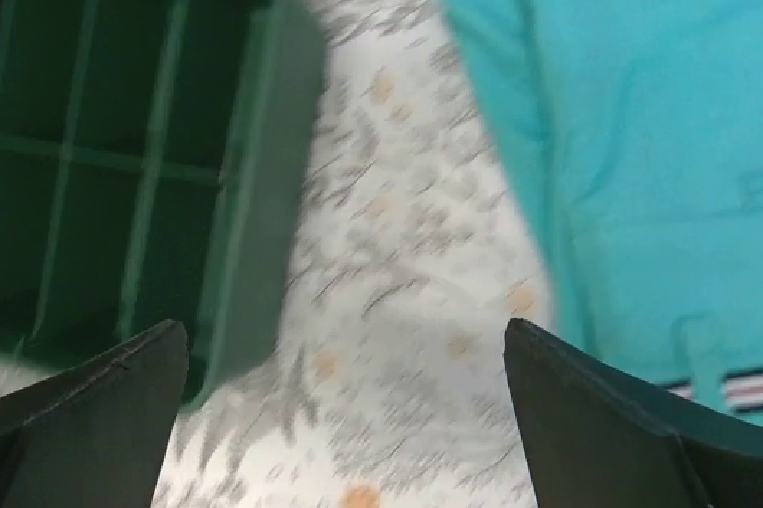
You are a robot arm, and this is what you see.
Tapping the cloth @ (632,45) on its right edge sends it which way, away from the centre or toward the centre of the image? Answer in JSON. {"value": "toward the centre"}
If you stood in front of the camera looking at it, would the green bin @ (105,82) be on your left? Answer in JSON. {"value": "no"}
